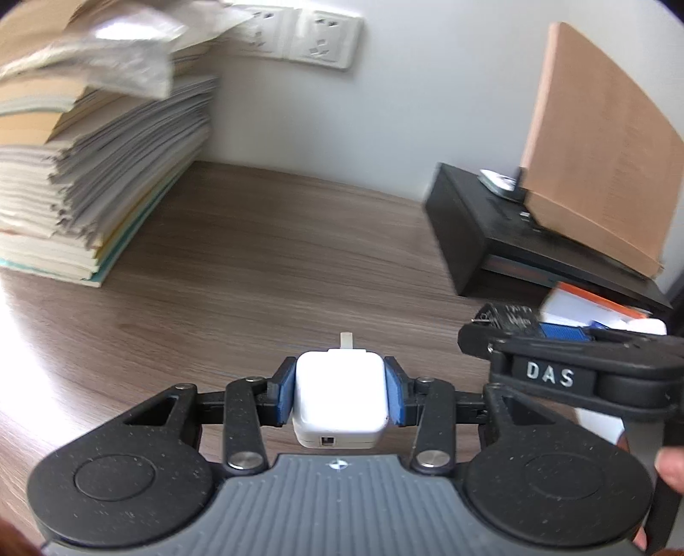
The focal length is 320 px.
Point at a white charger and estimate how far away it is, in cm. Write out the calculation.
Pixel: (340, 388)
Opposite edges: (295, 390), (386, 390)
Span in pixels = 386 − 295 = 91 px
Actual span ≈ 3.7 cm
Depth = focal length × actual span / span in pixels = 320 × 3.7 / 91 = 13.0 cm
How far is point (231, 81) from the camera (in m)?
0.351
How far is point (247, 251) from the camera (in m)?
0.294
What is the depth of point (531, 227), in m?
0.324
